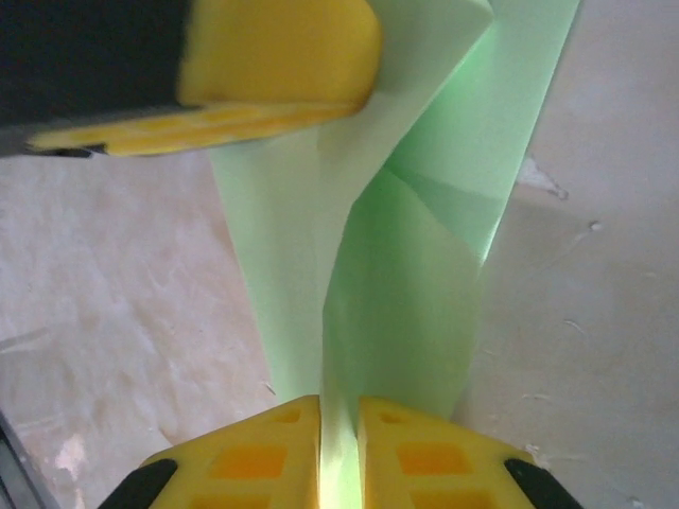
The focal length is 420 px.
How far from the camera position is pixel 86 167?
191 mm

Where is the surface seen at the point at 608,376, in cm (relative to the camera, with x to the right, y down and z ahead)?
(4.5, 2.0, 7.0)

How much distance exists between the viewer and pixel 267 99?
63 millimetres

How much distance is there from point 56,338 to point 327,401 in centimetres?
17.8

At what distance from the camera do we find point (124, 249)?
0.168 meters

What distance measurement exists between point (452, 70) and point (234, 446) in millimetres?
81

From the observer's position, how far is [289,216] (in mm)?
112

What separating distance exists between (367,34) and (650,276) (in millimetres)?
63

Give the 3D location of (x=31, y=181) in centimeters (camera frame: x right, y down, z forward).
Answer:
(-17.5, -4.4, 23.4)

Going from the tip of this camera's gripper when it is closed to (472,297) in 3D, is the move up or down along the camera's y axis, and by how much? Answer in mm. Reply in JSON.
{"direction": "up", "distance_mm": 28}

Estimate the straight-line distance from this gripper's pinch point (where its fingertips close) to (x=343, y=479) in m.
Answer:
0.019

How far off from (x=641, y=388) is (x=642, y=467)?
0.013m

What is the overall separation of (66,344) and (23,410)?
0.075m

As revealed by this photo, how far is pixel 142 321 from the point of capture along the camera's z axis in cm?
16.0

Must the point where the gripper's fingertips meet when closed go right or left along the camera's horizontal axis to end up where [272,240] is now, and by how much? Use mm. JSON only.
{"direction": "left", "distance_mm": 19}

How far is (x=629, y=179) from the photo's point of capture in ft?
0.223

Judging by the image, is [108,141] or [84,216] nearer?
[108,141]

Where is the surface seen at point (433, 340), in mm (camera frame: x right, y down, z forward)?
(20, 17, 87)

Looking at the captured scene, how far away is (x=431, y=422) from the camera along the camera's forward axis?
0.075 m

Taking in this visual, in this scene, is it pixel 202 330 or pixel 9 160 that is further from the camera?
pixel 9 160

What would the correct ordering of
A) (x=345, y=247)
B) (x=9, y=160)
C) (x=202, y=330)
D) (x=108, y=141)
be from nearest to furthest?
(x=108, y=141) < (x=345, y=247) < (x=202, y=330) < (x=9, y=160)

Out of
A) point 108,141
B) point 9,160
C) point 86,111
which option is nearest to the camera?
point 86,111

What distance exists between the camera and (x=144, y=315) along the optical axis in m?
0.159

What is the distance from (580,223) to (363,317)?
0.048m

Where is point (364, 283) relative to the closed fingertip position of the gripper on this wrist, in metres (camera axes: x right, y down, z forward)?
(0.005, -0.030, 0.003)

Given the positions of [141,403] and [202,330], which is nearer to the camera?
[202,330]

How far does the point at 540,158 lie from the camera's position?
7.6 cm
